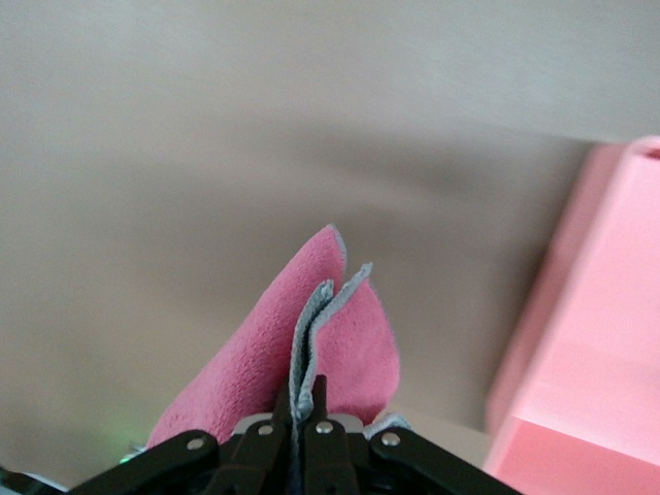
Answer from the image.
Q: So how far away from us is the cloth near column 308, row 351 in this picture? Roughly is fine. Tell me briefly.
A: Around 7 inches.
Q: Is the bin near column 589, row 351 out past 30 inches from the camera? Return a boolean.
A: false
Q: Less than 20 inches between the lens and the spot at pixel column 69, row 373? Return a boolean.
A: false
